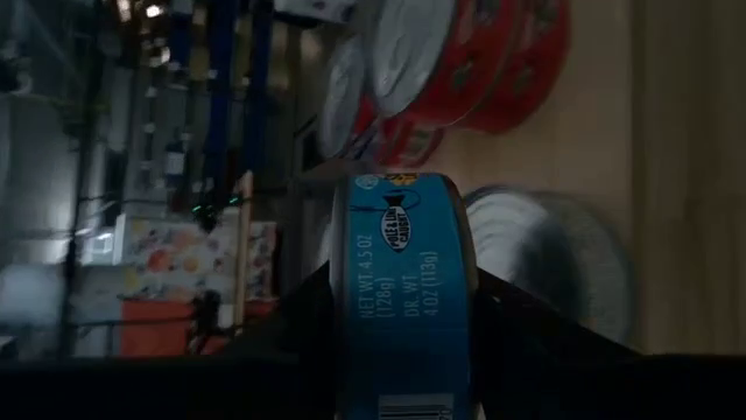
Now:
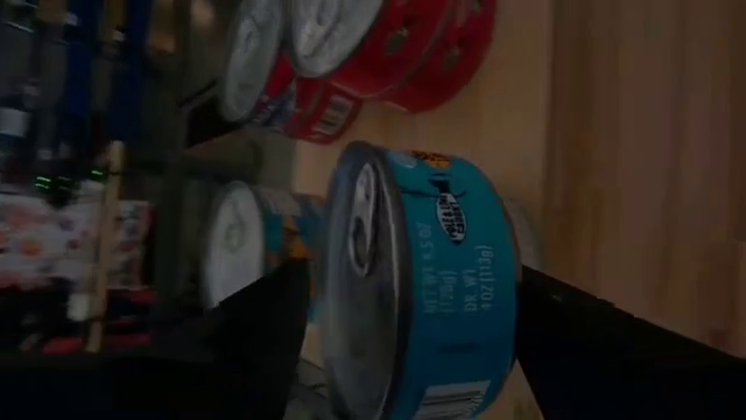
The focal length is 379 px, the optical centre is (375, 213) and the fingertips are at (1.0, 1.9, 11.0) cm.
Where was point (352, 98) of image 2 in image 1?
[431, 128]
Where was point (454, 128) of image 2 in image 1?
[533, 146]
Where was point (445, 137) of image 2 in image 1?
[525, 155]
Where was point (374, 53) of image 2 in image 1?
[442, 89]
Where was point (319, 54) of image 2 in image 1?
[395, 94]
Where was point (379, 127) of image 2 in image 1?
[461, 150]
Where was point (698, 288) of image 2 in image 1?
out of view
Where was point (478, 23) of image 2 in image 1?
[547, 43]
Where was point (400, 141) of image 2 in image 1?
[482, 163]
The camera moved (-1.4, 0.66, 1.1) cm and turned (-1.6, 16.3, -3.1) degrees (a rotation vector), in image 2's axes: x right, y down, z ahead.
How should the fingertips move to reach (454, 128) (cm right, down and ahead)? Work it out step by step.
Match in image 1: (533, 146)
Lens distortion: small
With the camera's turn undone = (533, 146) rotated by (1.6, -16.3, 3.1) degrees = (421, 146)
Disparity in x = 421 - 454 = -33 px
Pixels from centre = 421 - 375 = 46 px
Depth = (focal length * move right - pixels from centre * move ahead) / disparity = (379 * (-1.4) - 46 * 1.1) / (-33) = (-530.6 - 50.6) / (-33) = -581.2 / (-33) = 17.6 cm
Right of the camera = (x - centre x) * depth / focal length = (454 - 375) * 17.6 / 379 = 3.7 cm
Down from the camera = (y - centre y) * depth / focal length = (128 - 213) * 17.6 / 379 = -3.9 cm
From the fingertips = (right, down, depth) - fingertips = (3.7, -3.9, 17.6) - (1.0, 1.9, 11.0) = (2.7, -5.8, 6.6) cm
Would the fingertips close on that exact spot? no
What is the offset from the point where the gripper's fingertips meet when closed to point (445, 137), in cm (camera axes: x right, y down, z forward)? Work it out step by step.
Match in image 1: (525, 155)
Lens distortion: small
With the camera's turn undone = (525, 155) rotated by (1.6, -16.3, 3.1) degrees = (413, 153)
Disparity in x = 413 - 445 = -32 px
Pixels from centre = 413 - 375 = 38 px
Depth = (focal length * move right - pixels from centre * move ahead) / disparity = (379 * (-1.4) - 38 * 1.1) / (-32) = (-530.6 - 41.8) / (-32) = -572.4 / (-32) = 17.9 cm
Right of the camera = (x - centre x) * depth / focal length = (445 - 375) * 17.9 / 379 = 3.3 cm
Down from the camera = (y - centre y) * depth / focal length = (137 - 213) * 17.9 / 379 = -3.6 cm
From the fingertips = (right, down, depth) - fingertips = (3.3, -3.6, 17.9) - (1.0, 1.9, 11.0) = (2.3, -5.5, 6.9) cm
Would the fingertips close on that exact spot? no
